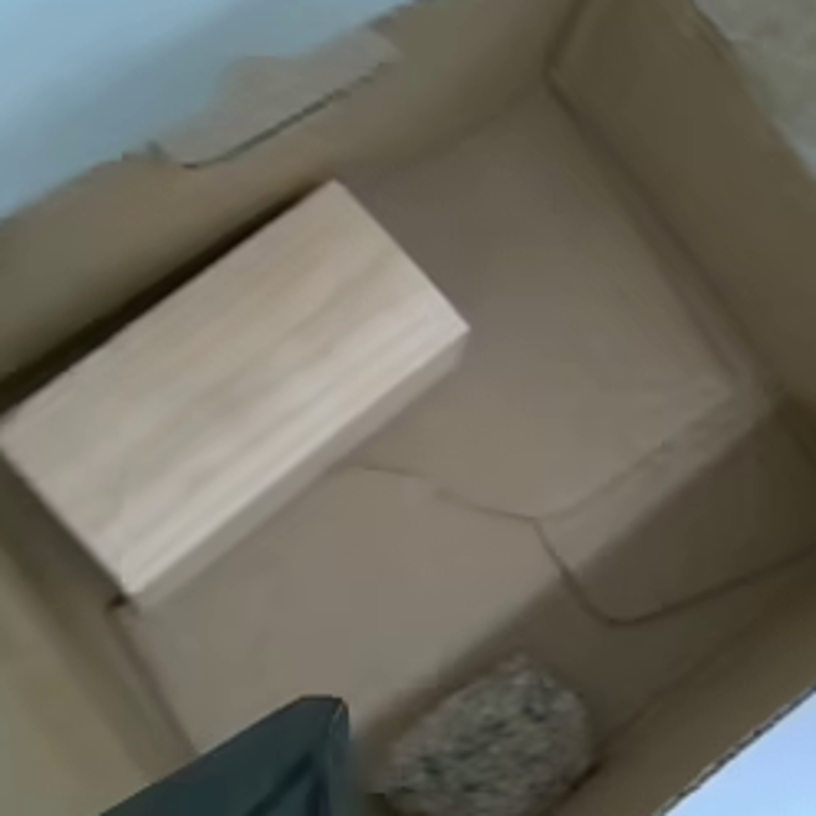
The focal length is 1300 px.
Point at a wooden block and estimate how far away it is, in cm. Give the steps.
Location: (268, 366)
Endpoints: (64, 522), (407, 256)
Size in pixels = √((407 - 64)² + (522 - 256)²) = 434 px
Actual size ≈ 12.3 cm
Depth = focal length · actual size / size in pixels = 1300 · 12.3 / 434 = 36.8 cm
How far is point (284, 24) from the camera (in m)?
0.432
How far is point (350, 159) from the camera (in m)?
0.391
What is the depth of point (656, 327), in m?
0.436
